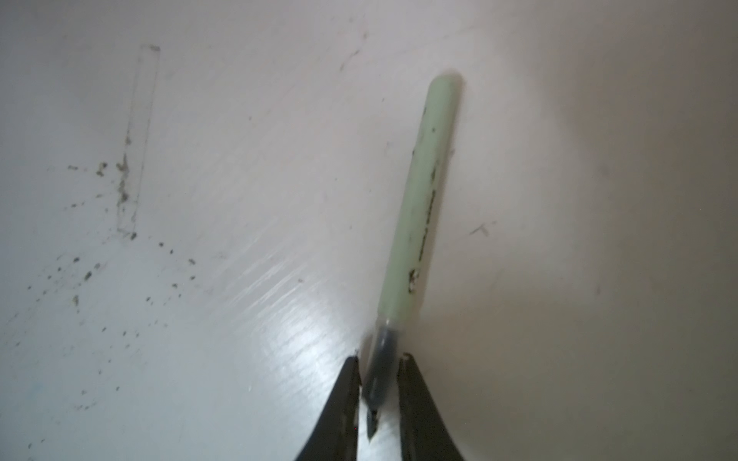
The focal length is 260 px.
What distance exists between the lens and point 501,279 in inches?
3.67

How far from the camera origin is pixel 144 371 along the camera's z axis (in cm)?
11.7

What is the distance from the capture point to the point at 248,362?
0.108 m

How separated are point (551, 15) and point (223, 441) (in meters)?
0.202

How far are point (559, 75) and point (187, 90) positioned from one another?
15.2 centimetres

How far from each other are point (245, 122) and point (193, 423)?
123 millimetres

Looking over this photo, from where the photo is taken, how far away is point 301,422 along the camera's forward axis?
0.105 m

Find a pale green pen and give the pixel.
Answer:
(423, 199)

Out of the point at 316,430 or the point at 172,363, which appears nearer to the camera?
the point at 316,430

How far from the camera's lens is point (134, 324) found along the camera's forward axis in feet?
0.388

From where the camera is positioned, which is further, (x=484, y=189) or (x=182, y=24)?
(x=182, y=24)

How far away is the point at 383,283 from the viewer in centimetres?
9.6

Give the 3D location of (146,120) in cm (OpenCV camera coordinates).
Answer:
(-10.7, -4.6, 12.0)

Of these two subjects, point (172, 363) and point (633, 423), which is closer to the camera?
point (633, 423)

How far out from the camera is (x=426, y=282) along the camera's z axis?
96 mm

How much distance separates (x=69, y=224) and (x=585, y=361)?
0.231 meters

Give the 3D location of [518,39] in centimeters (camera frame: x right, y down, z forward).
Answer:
(5.2, -6.3, 9.3)

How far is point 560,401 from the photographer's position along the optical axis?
0.294 feet
